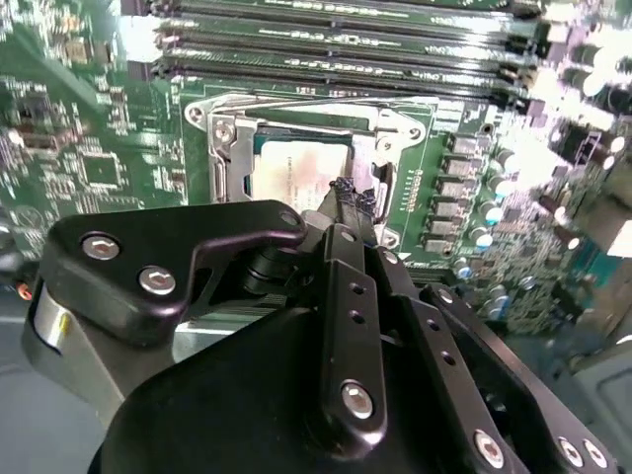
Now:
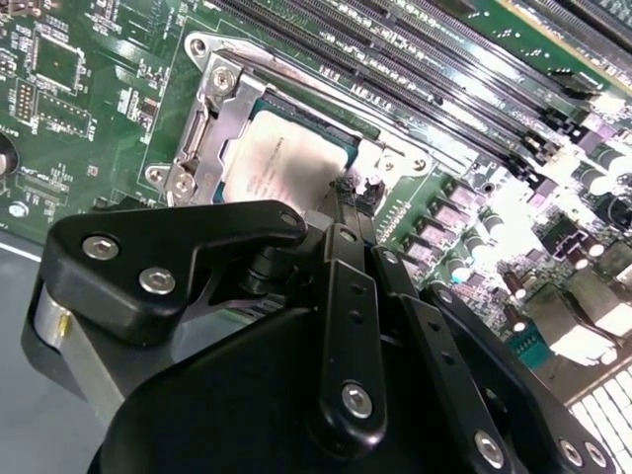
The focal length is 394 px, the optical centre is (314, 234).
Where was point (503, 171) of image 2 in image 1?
[494, 108]
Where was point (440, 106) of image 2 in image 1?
[411, 77]
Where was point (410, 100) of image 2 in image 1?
[382, 83]
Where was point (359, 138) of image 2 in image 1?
[351, 135]
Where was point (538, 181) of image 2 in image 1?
[525, 105]
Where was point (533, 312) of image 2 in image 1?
[583, 225]
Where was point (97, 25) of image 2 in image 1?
[118, 129]
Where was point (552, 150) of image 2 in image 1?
[528, 73]
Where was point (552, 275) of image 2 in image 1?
[587, 183]
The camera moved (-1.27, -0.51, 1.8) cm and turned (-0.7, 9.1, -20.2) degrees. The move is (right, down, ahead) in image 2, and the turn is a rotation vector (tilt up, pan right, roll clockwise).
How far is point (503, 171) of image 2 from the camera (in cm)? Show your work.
In image 1: (494, 108)
Lens distortion: small
Corrected for the turn = (494, 108) rotated by (0.7, -9.1, 20.2) degrees = (455, 166)
Parallax in x = 455 - 503 = -48 px
Pixels from centre = 455 - 314 = 141 px
Depth = (focal length * move right - pixels from centre * move ahead) / parallax = (394 * (-1.27) - 141 * 1.8) / (-48) = (-500.38 - 253.8) / (-48) = -754.18 / (-48) = 15.7 cm
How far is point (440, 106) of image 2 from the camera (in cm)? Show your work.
In image 1: (411, 77)
Lens distortion: small
Corrected for the turn = (411, 77) rotated by (0.7, -9.1, 20.2) degrees = (395, 108)
Parallax in x = 395 - 440 = -45 px
Pixels from centre = 395 - 314 = 81 px
Depth = (focal length * move right - pixels from centre * move ahead) / parallax = (394 * (-1.27) - 81 * 1.8) / (-45) = (-500.38 - 145.8) / (-45) = -646.18 / (-45) = 14.4 cm
